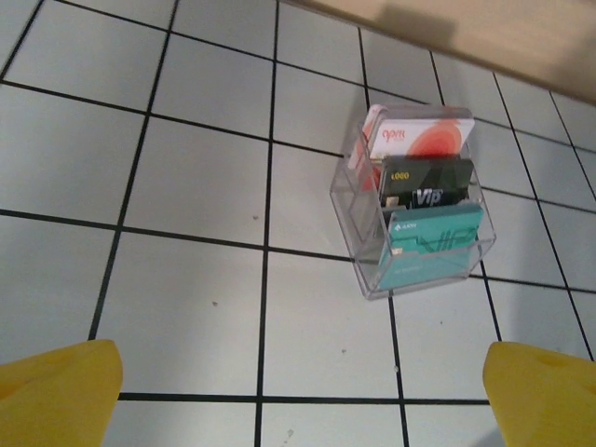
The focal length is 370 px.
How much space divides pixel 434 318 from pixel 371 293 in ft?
0.20

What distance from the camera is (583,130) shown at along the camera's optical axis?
1.630 feet

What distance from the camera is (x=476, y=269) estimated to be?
0.33 metres

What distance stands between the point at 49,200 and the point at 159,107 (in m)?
0.11

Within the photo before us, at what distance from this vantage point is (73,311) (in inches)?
8.30

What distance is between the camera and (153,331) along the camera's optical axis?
220 mm

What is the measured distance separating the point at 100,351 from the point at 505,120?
0.49m

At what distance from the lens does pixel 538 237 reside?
1.215ft

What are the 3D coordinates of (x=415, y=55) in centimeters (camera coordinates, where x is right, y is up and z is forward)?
(14.5, 20.6, 44.4)

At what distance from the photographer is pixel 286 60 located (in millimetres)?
364

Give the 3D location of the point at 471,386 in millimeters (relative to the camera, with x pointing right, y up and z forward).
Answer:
(131, -120, 272)

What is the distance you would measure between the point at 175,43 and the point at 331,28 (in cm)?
18.1

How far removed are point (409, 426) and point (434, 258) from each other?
4.55 inches

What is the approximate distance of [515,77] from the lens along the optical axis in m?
0.54

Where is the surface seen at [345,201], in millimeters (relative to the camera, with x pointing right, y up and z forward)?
(39, 19, 290)

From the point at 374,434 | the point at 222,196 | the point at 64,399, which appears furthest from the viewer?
the point at 222,196

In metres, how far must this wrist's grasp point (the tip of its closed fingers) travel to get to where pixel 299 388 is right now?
0.15

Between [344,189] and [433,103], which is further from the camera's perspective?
[433,103]

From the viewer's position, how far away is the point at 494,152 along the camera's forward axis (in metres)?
0.41

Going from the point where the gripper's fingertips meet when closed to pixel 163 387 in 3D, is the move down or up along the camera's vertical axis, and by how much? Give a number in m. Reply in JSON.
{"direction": "down", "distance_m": 0.059}

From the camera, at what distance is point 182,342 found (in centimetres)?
22.3

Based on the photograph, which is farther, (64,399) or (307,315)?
(307,315)

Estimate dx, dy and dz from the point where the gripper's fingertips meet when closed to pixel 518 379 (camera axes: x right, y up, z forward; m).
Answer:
(0.048, 0.000, -0.013)

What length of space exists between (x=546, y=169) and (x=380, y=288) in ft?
1.00

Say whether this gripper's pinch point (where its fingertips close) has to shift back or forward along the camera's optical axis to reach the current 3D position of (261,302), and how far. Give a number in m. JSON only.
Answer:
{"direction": "forward", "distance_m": 0.156}

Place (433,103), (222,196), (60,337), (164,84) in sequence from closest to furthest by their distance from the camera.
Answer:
(60,337) → (222,196) → (164,84) → (433,103)
